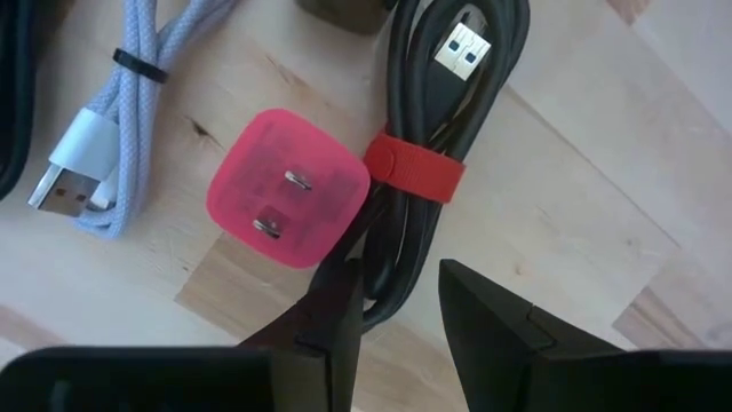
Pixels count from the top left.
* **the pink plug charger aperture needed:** 3.4 cm.
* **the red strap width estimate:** 1.3 cm.
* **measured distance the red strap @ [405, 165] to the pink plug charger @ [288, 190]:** 3.5 cm.
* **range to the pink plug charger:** 9.3 cm.
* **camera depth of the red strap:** 10.7 cm.
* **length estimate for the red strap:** 2.9 cm.
